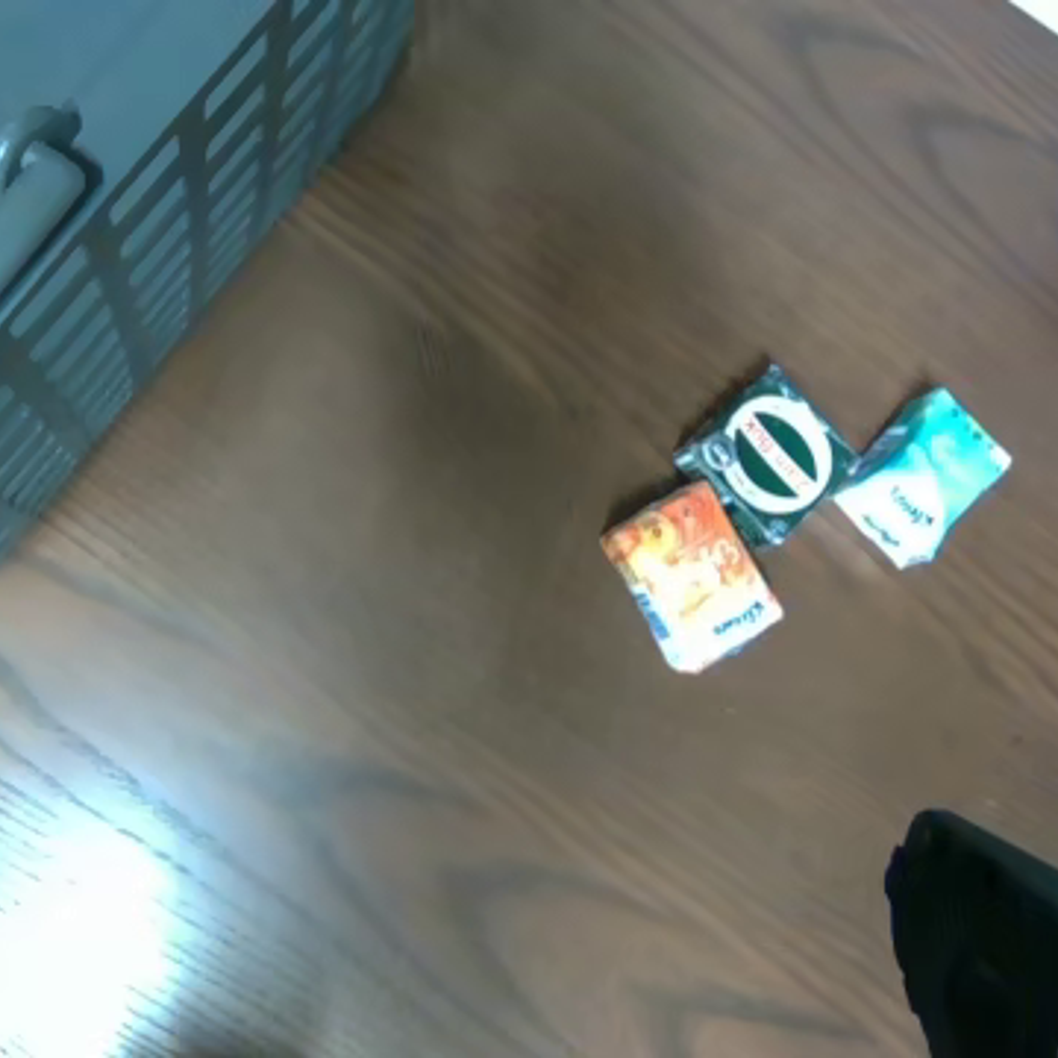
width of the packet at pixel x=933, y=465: 50 mm.
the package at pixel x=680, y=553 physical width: 55 mm.
